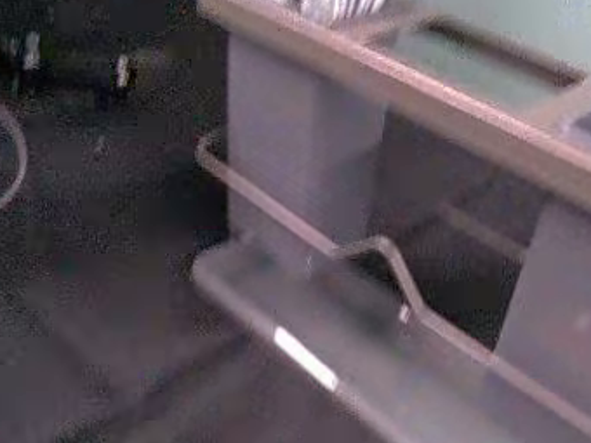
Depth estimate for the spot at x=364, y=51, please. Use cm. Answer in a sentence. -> The camera is separated from the spot at x=364, y=51 by 22.5 centimetres.
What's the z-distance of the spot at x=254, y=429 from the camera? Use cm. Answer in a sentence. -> Measured from the camera, the spot at x=254, y=429 is 29.6 centimetres away.
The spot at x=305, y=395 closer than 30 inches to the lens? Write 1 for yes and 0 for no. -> 1
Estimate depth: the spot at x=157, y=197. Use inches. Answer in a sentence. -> Looking through the camera, the spot at x=157, y=197 is about 16.8 inches away.
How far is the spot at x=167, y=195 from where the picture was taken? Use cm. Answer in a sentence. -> In this image, the depth of the spot at x=167, y=195 is roughly 42.7 centimetres.
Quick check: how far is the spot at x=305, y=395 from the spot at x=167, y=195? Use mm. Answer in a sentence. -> As the crow flies, the spot at x=305, y=395 to the spot at x=167, y=195 is 170 millimetres.
